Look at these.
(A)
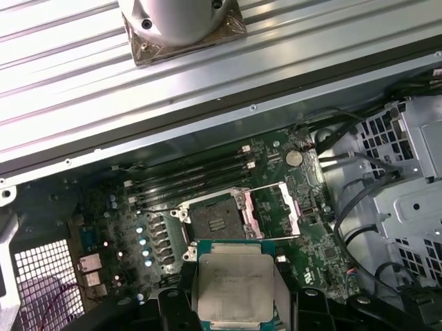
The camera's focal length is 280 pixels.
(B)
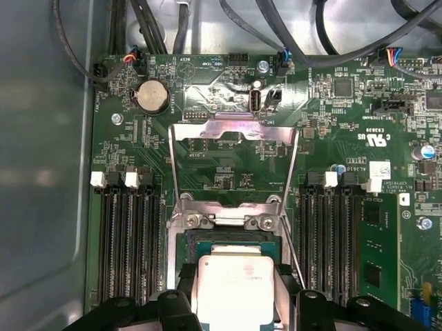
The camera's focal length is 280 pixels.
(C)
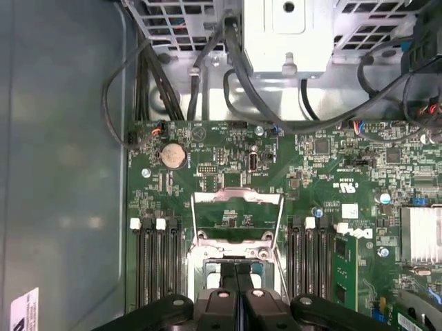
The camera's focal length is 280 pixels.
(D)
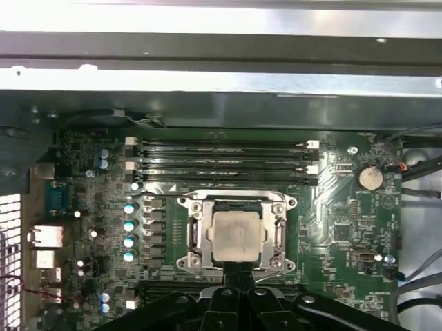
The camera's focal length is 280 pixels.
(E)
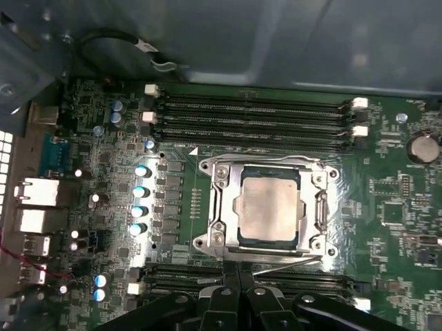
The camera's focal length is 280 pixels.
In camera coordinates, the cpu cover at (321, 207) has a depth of 192 mm.
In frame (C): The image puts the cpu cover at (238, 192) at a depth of 223 mm.
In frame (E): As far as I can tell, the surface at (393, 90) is 202 mm from the camera.
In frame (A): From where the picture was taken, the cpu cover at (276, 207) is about 336 mm away.
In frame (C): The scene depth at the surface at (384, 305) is 207 mm.
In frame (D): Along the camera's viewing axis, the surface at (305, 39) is 86 mm out.
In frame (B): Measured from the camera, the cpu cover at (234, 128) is 172 mm away.
